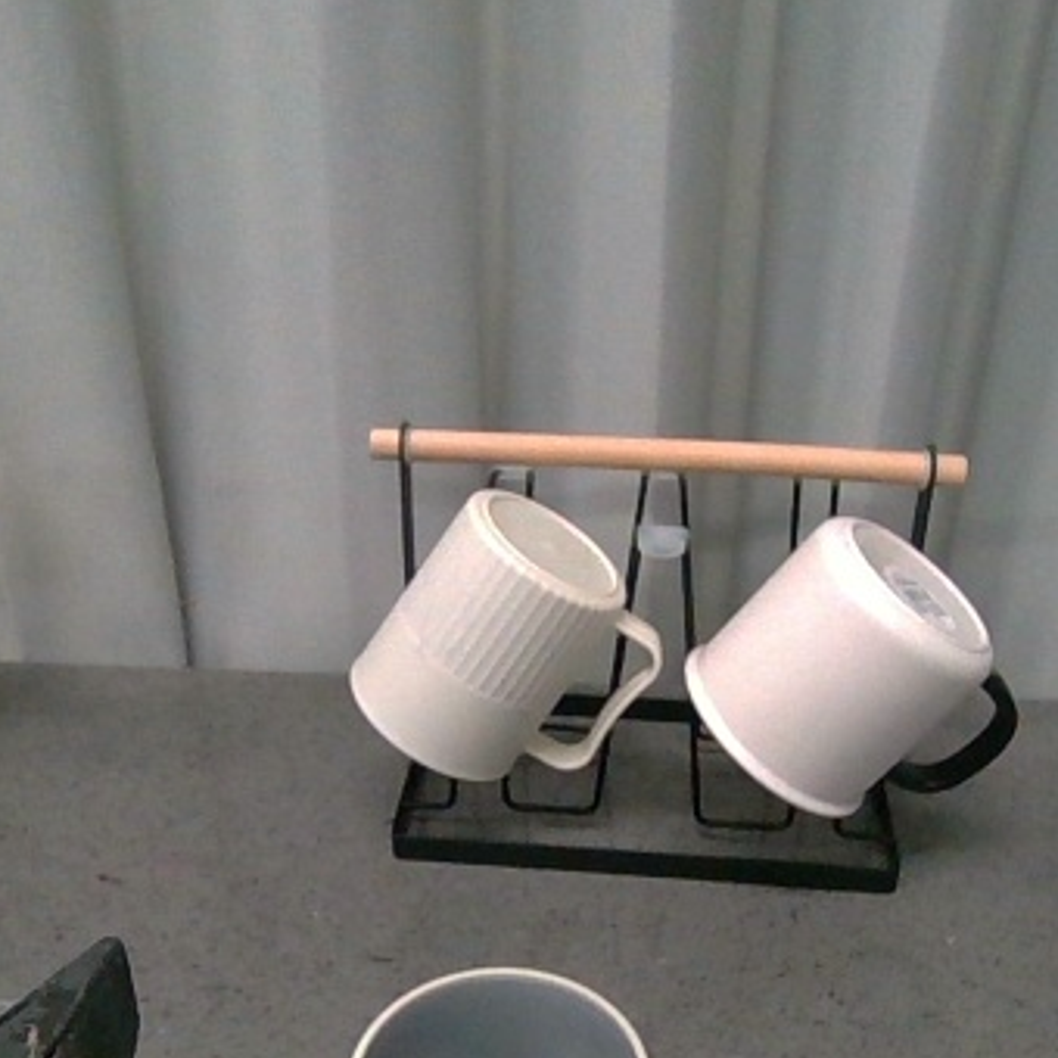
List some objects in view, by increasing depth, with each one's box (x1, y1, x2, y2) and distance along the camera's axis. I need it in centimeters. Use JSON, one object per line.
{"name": "white mug", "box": [685, 517, 1018, 818], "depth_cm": 45.5}
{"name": "white mug", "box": [349, 489, 663, 781], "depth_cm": 48.8}
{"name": "black metal dish rack", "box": [392, 426, 940, 893], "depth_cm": 59.7}

